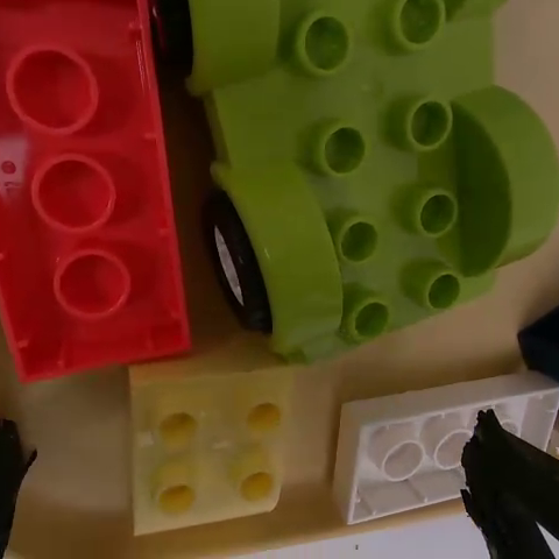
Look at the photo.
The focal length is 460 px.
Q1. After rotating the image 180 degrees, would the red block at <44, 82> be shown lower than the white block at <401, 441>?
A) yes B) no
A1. A)

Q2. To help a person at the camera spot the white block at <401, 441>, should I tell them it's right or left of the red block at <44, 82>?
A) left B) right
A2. B)

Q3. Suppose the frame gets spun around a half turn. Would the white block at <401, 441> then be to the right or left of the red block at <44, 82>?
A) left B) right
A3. A)

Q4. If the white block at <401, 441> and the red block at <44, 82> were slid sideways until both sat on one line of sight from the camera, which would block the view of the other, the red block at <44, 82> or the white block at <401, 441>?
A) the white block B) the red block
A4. B)

